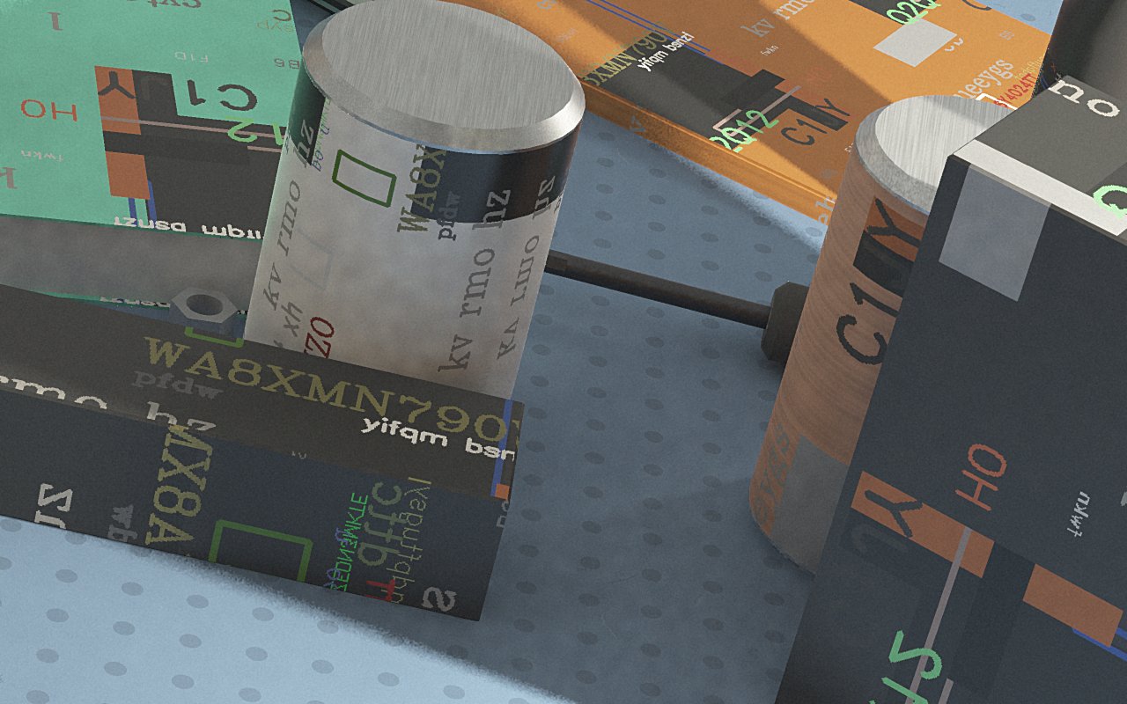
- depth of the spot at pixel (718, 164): 46.8 in
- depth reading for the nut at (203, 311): 41.5 in
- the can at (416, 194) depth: 37.6 in
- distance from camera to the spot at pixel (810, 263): 45.5 in
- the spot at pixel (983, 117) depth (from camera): 39.0 in
